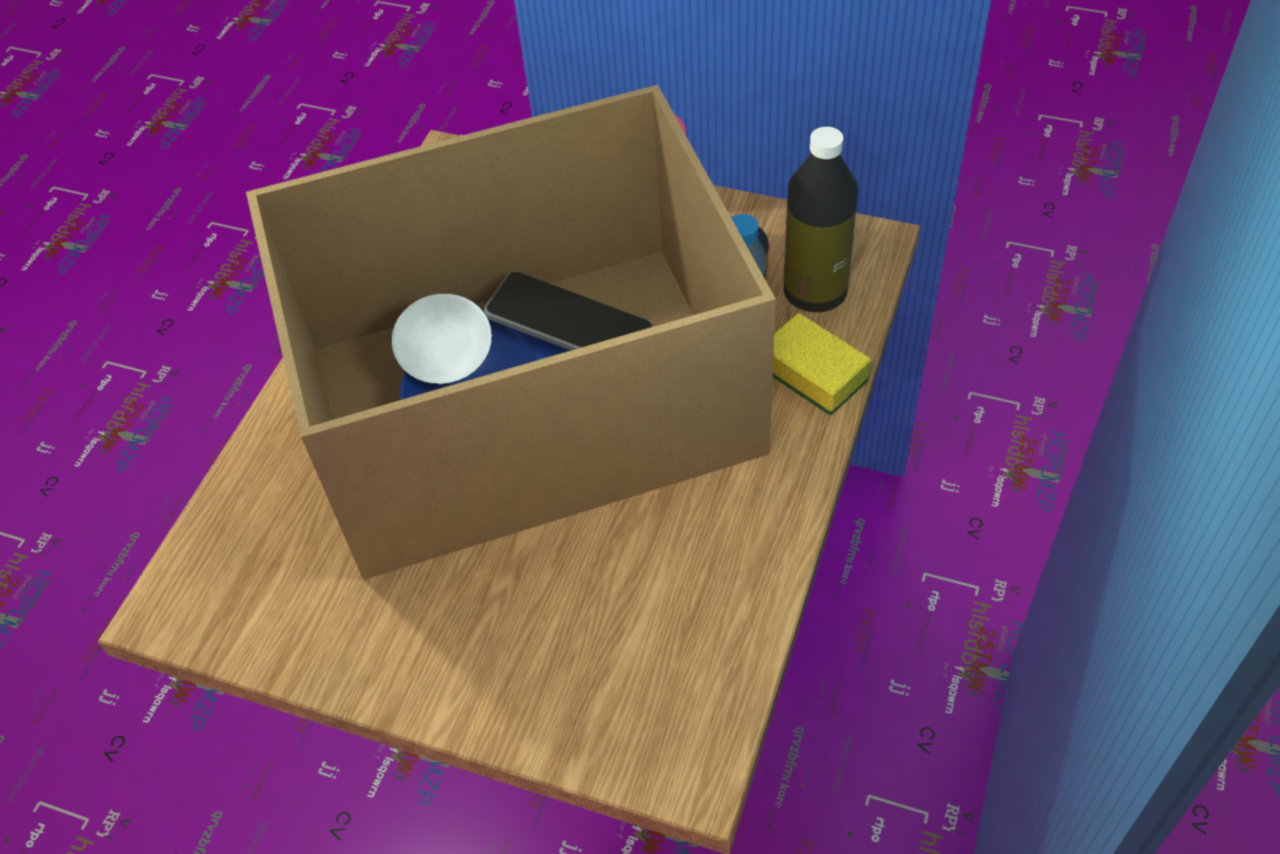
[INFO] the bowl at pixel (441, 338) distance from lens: 1.31 meters.
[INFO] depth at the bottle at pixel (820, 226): 1.28 meters.
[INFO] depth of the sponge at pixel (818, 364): 1.29 meters.
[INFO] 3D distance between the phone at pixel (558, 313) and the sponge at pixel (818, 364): 0.26 meters.
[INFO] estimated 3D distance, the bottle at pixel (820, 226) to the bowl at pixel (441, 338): 0.39 meters.
